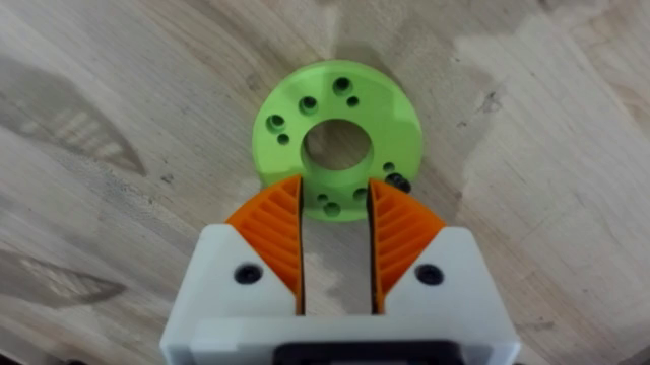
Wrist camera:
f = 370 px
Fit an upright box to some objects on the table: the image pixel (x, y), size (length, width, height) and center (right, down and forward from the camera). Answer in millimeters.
green plastic disc: [359, 93], [71, 71, 42], [6, -25, 184] mm

